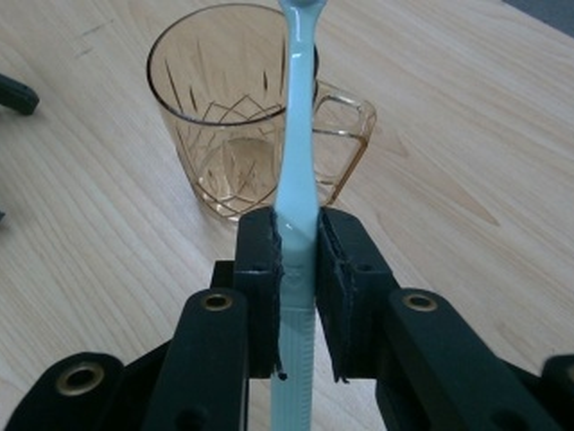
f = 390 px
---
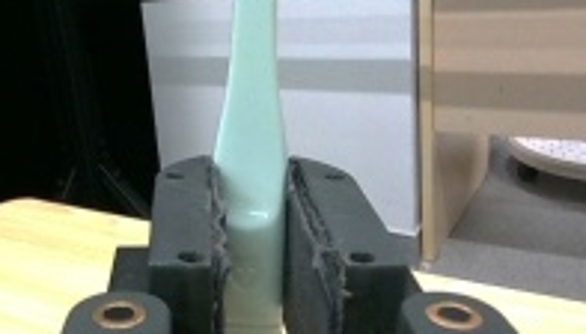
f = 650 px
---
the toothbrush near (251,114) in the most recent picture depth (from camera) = 4.0 inches.
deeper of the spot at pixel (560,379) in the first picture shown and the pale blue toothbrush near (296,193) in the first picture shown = The pale blue toothbrush near (296,193) in the first picture shown.
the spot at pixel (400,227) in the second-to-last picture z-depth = 9.8 inches.
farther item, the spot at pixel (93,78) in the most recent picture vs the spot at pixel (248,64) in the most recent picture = The spot at pixel (93,78) in the most recent picture.
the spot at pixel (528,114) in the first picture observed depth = 11.5 inches.
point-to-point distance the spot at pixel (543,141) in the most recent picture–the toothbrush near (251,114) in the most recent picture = 74.1 inches.
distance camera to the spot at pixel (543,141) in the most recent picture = 73.2 inches.
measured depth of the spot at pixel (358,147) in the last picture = 58.4 inches.
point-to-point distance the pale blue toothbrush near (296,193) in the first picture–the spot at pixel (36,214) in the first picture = 8.7 inches.
